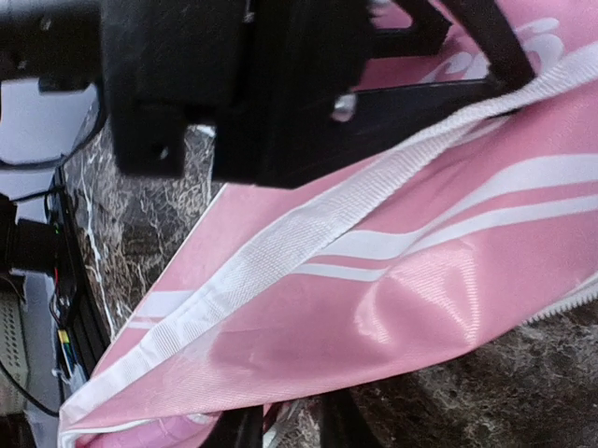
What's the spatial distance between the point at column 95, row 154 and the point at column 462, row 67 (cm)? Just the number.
36.9
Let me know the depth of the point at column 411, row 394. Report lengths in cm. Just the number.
10.0
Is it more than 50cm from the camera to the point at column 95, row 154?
No.
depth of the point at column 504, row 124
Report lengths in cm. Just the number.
7.8
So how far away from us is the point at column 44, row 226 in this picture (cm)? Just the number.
30.3
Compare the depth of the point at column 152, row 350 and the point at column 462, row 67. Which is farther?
point at column 152, row 350
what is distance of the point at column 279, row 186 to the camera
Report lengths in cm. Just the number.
6.6
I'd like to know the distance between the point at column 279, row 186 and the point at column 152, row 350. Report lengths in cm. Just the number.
11.8
